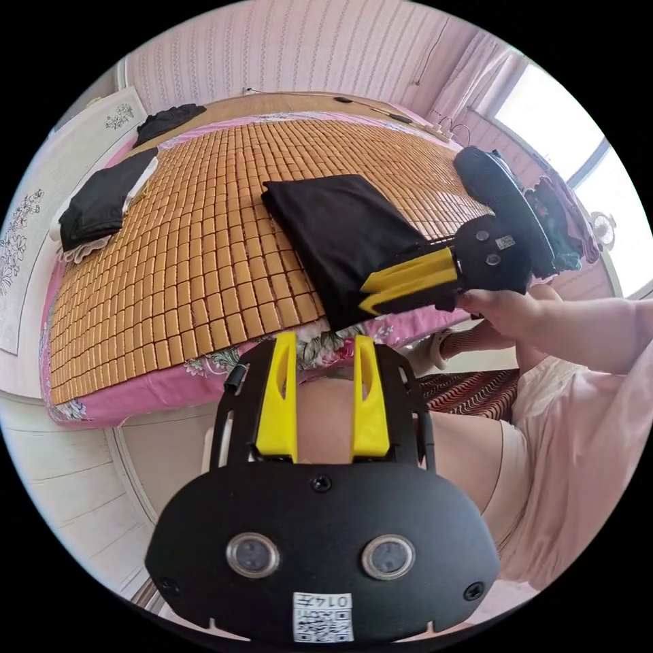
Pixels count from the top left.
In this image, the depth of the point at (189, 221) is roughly 27.8 centimetres.
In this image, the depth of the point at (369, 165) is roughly 42.7 centimetres.
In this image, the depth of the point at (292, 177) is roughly 35.5 centimetres.
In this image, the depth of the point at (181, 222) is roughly 27.5 centimetres.
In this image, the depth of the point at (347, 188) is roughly 35.1 centimetres.
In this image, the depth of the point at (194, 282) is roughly 25.4 centimetres.
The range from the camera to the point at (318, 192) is 33.5 centimetres.
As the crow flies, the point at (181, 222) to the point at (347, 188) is 35.6 centimetres.
